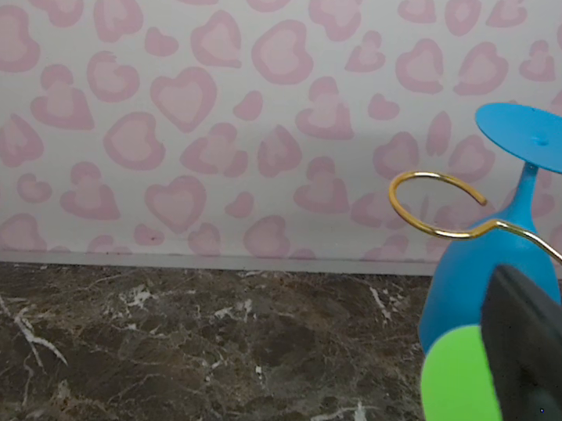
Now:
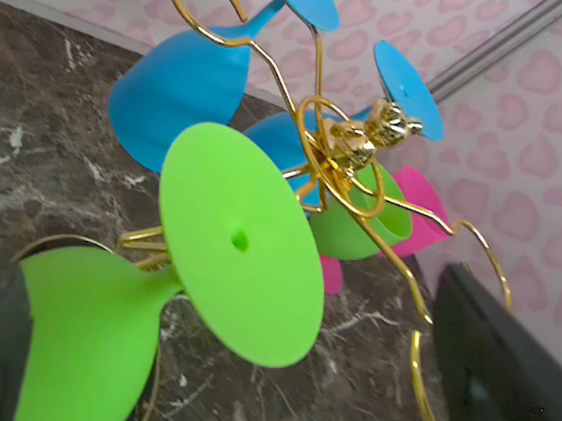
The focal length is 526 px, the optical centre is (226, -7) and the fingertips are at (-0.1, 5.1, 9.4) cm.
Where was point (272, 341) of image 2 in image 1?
out of view
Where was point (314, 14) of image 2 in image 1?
out of view
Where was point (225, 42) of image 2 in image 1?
[473, 234]
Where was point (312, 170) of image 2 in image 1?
out of view
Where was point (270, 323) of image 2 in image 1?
out of view
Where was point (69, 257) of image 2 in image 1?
out of view
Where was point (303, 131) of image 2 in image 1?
out of view
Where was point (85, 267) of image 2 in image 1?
out of view
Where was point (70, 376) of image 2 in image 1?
out of view
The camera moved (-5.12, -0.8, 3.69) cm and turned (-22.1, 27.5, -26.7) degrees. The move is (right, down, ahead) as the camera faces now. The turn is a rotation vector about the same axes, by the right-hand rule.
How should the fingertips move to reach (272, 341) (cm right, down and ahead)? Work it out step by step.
Match in image 1: out of view, so can't triangulate
Depth by eye ≈ 16.0 cm
Right of the camera ≈ 1.4 cm
Down from the camera ≈ 9.9 cm
Offset = (right, down, depth) − fingertips = (1.4, 9.9, 16.0) − (-0.1, 5.1, 9.4) = (1.5, 4.8, 6.6) cm
If I closed now, would that point be between the fingertips? no
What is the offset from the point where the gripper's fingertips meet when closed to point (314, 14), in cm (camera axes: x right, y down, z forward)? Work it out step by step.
Match in image 1: out of view, so can't triangulate
Depth by eye ≈ 34.1 cm
Right of the camera = (x − centre x) × depth / focal length = (314 − 226) × 34.1 / 526 = 5.7 cm
Down from the camera = (y − centre y) × depth / focal length = (14 − (-7)) × 34.1 / 526 = 1.4 cm
Offset = (right, down, depth) − fingertips = (5.7, 1.4, 34.1) − (-0.1, 5.1, 9.4) = (5.8, -3.7, 24.7) cm
If I closed now, would that point be between the fingertips? no
